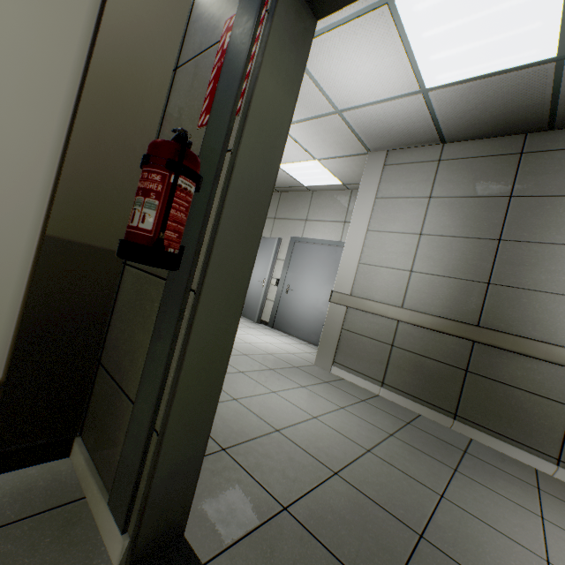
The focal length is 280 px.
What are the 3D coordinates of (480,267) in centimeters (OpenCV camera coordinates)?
(220, -16, 313)

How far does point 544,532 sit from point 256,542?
182cm

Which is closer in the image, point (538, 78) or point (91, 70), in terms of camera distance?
point (91, 70)

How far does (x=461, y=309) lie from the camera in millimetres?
3186

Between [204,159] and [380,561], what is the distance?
70.8 inches

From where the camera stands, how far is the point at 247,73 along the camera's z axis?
37.9 inches

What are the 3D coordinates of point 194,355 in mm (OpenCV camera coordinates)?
(-299, 248, 962)

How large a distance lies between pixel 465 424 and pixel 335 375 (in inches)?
60.9

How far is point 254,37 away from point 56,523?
1861mm

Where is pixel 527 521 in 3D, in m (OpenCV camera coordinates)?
(1.53, 1.49, 1.77)

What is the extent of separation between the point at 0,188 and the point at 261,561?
1456 mm

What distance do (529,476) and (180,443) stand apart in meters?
3.02

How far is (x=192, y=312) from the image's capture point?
0.94 meters

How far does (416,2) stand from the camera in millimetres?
2066

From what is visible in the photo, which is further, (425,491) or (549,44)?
(549,44)

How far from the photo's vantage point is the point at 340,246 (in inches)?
227

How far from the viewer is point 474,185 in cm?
331

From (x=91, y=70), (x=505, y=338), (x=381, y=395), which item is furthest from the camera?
(x=381, y=395)

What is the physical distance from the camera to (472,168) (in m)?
3.35

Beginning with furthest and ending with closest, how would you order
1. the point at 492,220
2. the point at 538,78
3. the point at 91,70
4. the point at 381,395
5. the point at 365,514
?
the point at 381,395
the point at 492,220
the point at 538,78
the point at 365,514
the point at 91,70

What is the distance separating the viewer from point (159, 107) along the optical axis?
1364 mm

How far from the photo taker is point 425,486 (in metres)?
1.85

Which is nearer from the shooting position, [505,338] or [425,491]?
[425,491]
